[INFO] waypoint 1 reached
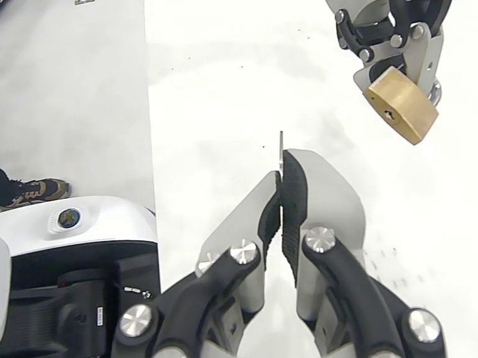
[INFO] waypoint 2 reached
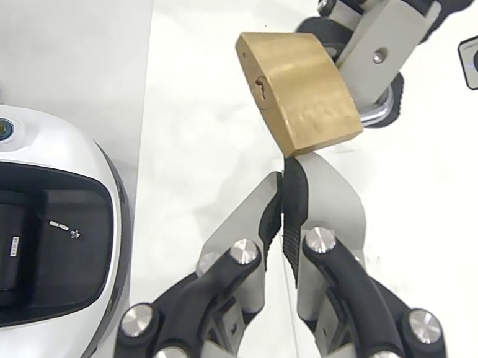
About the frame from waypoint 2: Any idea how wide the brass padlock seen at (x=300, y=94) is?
It's about 33 mm across.
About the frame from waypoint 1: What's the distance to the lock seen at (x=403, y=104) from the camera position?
180 mm, roughly.
